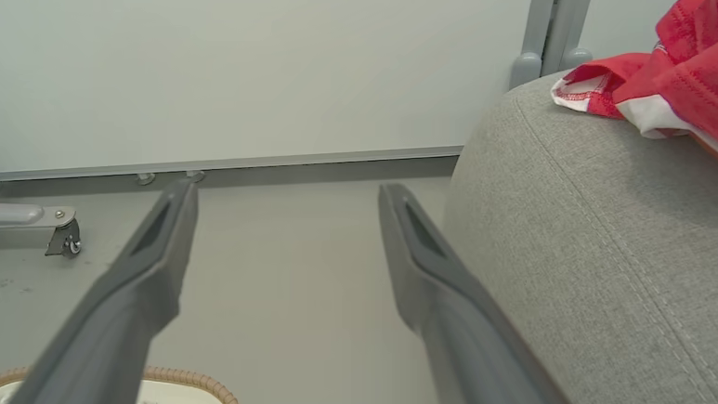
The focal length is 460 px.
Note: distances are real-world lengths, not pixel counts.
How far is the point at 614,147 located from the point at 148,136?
0.663m

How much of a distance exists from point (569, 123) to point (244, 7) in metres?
0.446

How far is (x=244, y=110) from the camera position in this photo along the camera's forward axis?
2.339 feet

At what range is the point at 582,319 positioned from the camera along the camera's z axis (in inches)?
11.57

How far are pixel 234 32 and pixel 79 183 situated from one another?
50.6 centimetres

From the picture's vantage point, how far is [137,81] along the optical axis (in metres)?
0.661

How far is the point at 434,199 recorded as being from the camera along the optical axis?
0.811 metres

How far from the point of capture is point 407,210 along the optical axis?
0.104 meters

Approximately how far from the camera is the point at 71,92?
66.2 cm

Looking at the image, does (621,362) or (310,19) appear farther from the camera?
(310,19)

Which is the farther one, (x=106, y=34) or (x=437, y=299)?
(x=106, y=34)

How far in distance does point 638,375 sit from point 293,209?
0.595m

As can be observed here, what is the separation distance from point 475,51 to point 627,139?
38.4 cm

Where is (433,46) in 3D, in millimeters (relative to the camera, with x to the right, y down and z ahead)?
(107, -225, 673)

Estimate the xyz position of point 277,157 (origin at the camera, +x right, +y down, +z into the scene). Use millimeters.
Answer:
(-140, -76, 781)

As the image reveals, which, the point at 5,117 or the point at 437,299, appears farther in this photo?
the point at 5,117

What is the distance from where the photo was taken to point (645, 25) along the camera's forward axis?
2.224 feet

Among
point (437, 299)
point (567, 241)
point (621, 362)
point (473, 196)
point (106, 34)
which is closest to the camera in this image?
point (437, 299)

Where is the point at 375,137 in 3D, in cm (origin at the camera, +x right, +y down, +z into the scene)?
(2.8, -10.6, 77.0)

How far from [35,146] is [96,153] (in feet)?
0.369

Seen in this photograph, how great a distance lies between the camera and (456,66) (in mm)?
696

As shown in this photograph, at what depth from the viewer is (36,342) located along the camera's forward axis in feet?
1.942

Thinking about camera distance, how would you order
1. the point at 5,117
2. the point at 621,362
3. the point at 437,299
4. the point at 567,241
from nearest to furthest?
1. the point at 437,299
2. the point at 621,362
3. the point at 567,241
4. the point at 5,117
